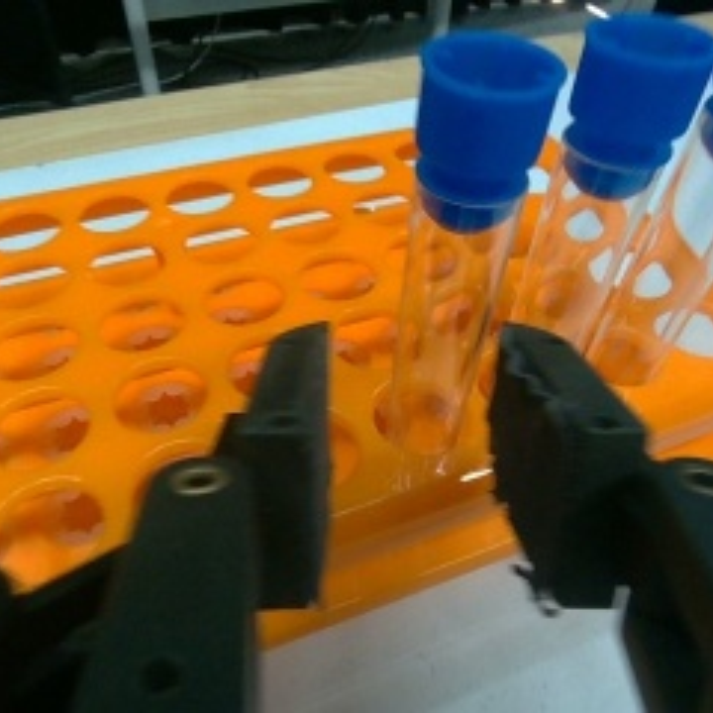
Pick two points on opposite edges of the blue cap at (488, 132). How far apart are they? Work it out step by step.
Real size: about 1.4 cm
Edges: (416, 126), (540, 137)
Apparent size = sqrt((540 - 416)^2 + (137 - 126)^2) = 124 px
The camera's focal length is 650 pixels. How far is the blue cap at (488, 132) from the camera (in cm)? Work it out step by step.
Depth = focal length * real size / apparent size = 650 * 1.4 / 124 = 7.3 cm
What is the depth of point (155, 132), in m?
0.340
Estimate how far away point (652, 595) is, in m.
0.067
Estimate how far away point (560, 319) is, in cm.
9.9
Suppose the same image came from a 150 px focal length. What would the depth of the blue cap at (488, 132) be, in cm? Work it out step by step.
Depth = focal length * real size / apparent size = 150 * 1.4 / 124 = 1.7 cm
